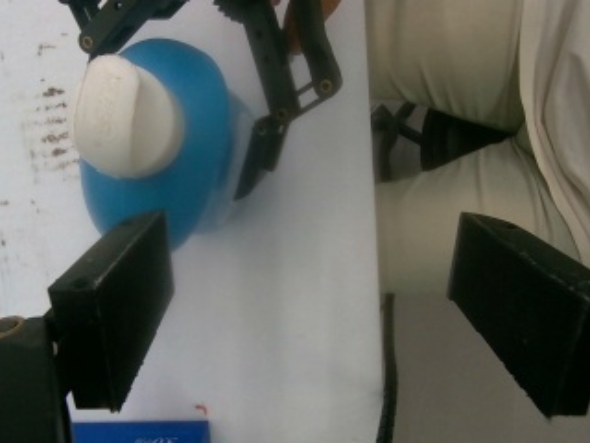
distance from camera to point (579, 168)? [mm]
Roughly 401 millimeters from the viewpoint.
Which object has the greater depth, point (544, 394) or point (0, 59)?
Point (0, 59) is deeper.
Does point (277, 394) sit beyond the 650 millimeters mark from the camera? Return a boolean.
false
How far does the camera sit from point (13, 37)? [mm]
That's 288 millimeters.
Can you estimate how far point (277, 394) is from point (579, 168)? [mm]
My estimate is 354 millimeters.
How far does the camera sit from point (214, 320)? [mm]
Its depth is about 310 millimeters.
